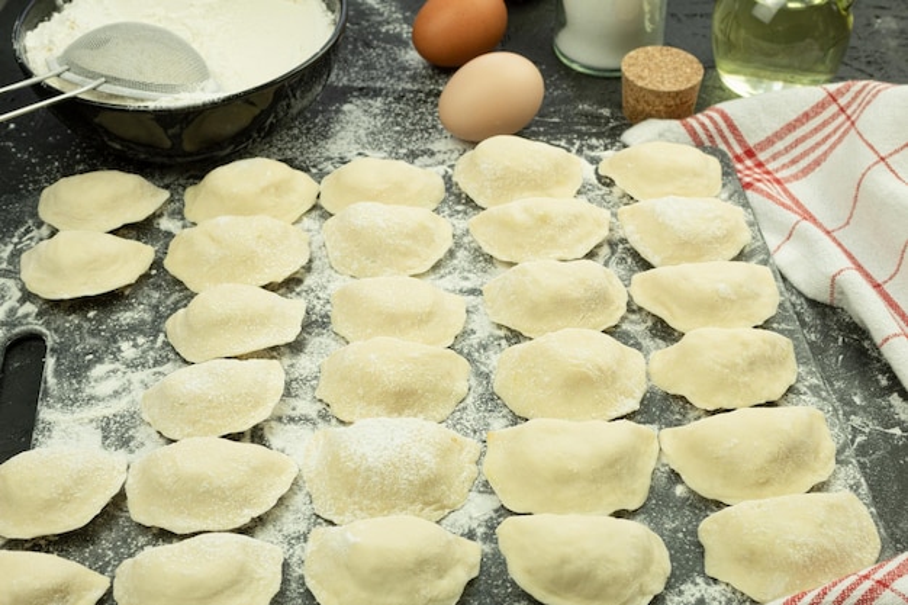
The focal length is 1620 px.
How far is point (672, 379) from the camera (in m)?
0.75
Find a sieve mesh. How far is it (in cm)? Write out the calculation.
Location: (135, 60)
Opposite edges: (63, 52), (206, 67)
Span in pixels = √((206 - 63)² + (67 - 52)²) = 144 px
Actual span ≈ 7.6 cm
Depth = focal length · actual span / span in pixels = 1620 · 7.6 / 144 = 85.5 cm
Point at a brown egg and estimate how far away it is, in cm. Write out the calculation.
Location: (490, 96)
Opposite edges: (441, 119), (541, 74)
Span in pixels = √((541 - 441)² + (119 - 74)²) = 110 px
Actual span ≈ 6.0 cm
Depth = focal length · actual span / span in pixels = 1620 · 6.0 / 110 = 88.4 cm
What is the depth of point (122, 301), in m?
0.81
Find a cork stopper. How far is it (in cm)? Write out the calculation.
Location: (659, 83)
Opposite edges: (621, 93), (702, 71)
Span in pixels = √((702 - 621)² + (93 - 71)²) = 84 px
Actual span ≈ 4.8 cm
Depth = focal length · actual span / span in pixels = 1620 · 4.8 / 84 = 92.6 cm
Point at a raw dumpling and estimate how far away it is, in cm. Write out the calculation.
Location: (789, 543)
Opposite edges: (705, 553), (876, 531)
Span in pixels = √((876 - 705)² + (553 - 531)²) = 172 px
Actual span ≈ 7.3 cm
Depth = focal length · actual span / span in pixels = 1620 · 7.3 / 172 = 68.8 cm
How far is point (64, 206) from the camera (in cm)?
84.5
